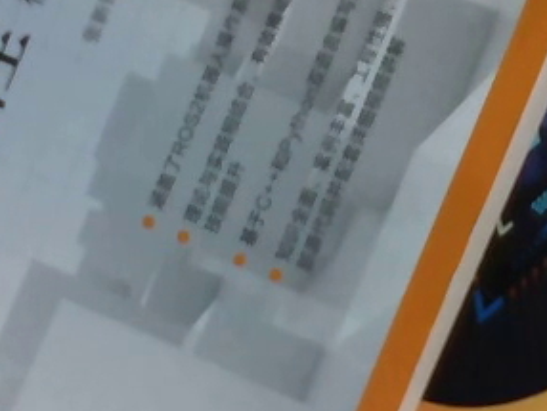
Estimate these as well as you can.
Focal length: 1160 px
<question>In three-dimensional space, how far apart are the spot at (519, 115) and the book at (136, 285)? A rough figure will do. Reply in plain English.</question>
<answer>approx 88 millimeters</answer>
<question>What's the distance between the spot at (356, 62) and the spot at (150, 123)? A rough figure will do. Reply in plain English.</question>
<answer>Approximately 46 millimeters.</answer>
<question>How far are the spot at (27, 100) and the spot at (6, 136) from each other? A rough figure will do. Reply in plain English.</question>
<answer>It's about 9 millimeters.</answer>
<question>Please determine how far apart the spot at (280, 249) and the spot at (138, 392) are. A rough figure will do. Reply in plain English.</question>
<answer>~42 millimeters</answer>
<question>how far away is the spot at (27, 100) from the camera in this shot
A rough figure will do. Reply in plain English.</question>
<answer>262 millimeters or so.</answer>
